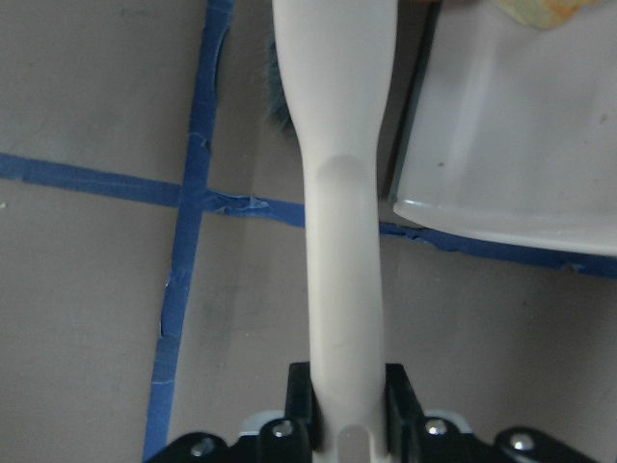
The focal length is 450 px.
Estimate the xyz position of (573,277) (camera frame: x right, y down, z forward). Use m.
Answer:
(0.123, 0.021, 0.210)

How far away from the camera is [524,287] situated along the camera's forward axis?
0.209m

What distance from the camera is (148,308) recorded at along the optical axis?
195 mm

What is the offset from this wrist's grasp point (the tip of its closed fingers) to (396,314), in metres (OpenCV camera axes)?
(0.027, -0.020, 0.045)

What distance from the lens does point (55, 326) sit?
0.193 metres

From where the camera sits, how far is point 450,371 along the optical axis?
21.2cm

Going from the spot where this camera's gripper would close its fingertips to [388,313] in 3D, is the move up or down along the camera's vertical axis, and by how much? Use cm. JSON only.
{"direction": "up", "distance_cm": 2.1}

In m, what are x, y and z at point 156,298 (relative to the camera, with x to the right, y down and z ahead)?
(-0.067, 0.028, 0.195)

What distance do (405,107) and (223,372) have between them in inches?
5.60

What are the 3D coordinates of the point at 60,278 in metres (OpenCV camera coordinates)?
(-0.107, 0.019, 0.190)

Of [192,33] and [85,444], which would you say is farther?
[85,444]

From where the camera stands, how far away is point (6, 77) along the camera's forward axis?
6.95 inches

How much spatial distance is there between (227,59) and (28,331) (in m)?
0.143

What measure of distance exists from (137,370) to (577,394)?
0.692 ft

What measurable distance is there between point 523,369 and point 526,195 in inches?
3.32

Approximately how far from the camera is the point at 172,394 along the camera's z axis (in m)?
0.202

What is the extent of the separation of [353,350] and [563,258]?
12.9 centimetres

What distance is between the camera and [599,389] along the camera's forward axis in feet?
0.723

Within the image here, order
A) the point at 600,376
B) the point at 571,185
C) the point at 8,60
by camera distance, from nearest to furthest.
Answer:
the point at 8,60, the point at 571,185, the point at 600,376

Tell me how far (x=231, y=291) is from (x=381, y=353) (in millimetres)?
82

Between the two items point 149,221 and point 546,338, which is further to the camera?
point 546,338

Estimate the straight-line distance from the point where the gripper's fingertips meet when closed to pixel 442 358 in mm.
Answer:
71

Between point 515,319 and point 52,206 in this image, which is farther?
point 515,319

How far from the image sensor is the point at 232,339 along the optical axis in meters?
0.200

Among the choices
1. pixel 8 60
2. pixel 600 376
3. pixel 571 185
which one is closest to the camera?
pixel 8 60

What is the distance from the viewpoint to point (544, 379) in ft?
0.712

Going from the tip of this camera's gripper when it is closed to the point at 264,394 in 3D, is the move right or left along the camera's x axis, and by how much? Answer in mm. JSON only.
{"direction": "left", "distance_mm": 34}
